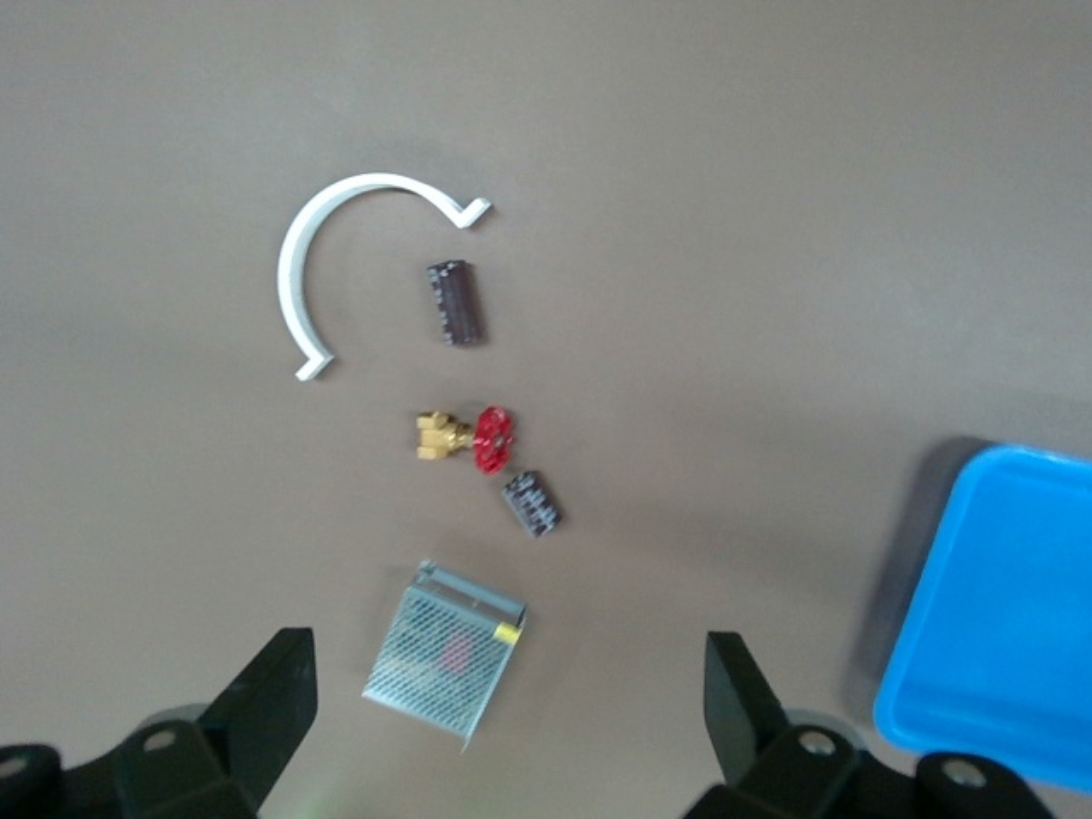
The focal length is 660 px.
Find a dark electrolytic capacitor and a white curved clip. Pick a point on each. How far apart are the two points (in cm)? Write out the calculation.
Dark electrolytic capacitor: at (453, 280), depth ≈ 49.9 cm
White curved clip: at (304, 226), depth ≈ 49.7 cm
Gap across the image ≈ 12.0 cm
Depth gap = 49.9 - 49.7 = 0.2 cm
Straight-line distance = sqrt(gap across the image^2 + depth gap^2) = sqrt(12.0^2 + 0.2^2) = 12.0 cm
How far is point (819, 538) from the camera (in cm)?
54.1
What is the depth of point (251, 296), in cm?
53.1
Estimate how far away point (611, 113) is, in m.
0.488
